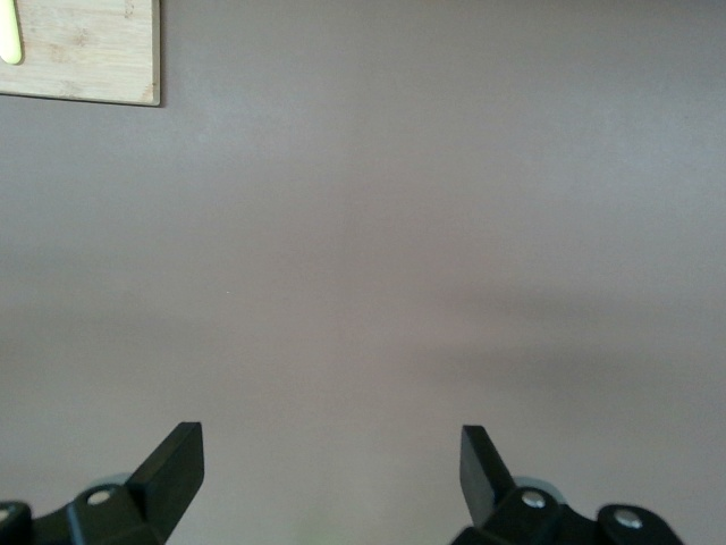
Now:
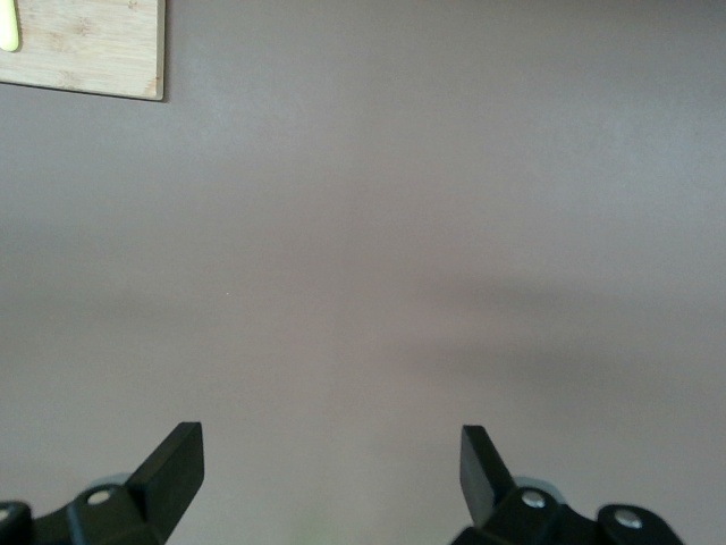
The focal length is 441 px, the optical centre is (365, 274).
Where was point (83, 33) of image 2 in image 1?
[82, 44]
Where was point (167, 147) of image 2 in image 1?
[165, 150]
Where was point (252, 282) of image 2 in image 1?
[251, 280]
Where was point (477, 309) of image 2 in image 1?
[474, 300]
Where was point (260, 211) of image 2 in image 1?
[257, 210]
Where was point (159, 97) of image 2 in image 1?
[156, 102]
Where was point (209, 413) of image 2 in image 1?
[210, 415]
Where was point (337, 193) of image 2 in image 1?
[331, 190]
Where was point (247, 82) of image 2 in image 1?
[241, 84]
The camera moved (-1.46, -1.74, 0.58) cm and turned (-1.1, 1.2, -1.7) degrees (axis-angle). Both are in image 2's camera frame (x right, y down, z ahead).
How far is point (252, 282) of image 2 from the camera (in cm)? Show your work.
Same point in image 1: (251, 280)
Lens distortion: small
Corrected for the turn = (251, 280) rotated by (1.1, -1.2, 1.7) degrees = (241, 268)
Disparity in y = 268 - 282 = -14 px
Pixels from centre = 268 - 274 = -6 px
Depth = (focal length * move down - pixels from centre * move ahead) / disparity = (441 * (-1.74) - (-6) * 0.58) / (-14) = (-767.34 - (-3.48)) / (-14) = -763.86 / (-14) = 54.6 cm
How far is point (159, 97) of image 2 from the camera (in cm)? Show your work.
Same point in image 1: (156, 102)
Lens distortion: small
Corrected for the turn = (156, 102) rotated by (1.1, -1.2, 1.7) degrees = (148, 84)
Disparity in y = 84 - 97 = -13 px
Pixels from centre = 84 - 274 = -190 px
Depth = (focal length * move down - pixels from centre * move ahead) / disparity = (441 * (-1.74) - (-190) * 0.58) / (-13) = (-767.34 - (-110.2)) / (-13) = -657.14 / (-13) = 50.5 cm
